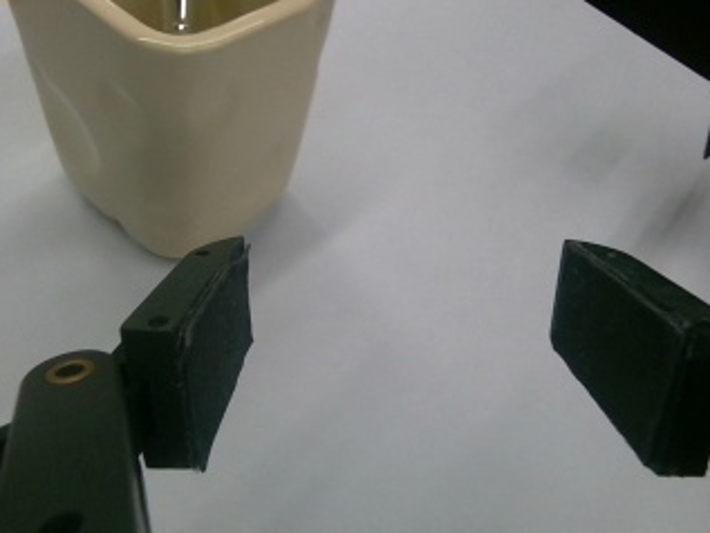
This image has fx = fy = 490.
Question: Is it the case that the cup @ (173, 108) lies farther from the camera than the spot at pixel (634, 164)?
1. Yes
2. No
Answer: 2

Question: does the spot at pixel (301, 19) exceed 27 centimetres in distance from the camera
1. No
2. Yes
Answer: 1

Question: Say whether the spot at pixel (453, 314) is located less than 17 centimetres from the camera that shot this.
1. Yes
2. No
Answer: 2

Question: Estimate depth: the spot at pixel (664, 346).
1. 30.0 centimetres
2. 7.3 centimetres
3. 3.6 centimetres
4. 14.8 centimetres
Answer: 2

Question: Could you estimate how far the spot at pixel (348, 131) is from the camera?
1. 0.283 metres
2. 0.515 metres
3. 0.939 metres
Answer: 1

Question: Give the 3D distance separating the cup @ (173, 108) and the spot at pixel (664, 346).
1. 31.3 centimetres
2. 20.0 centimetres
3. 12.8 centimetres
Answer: 3

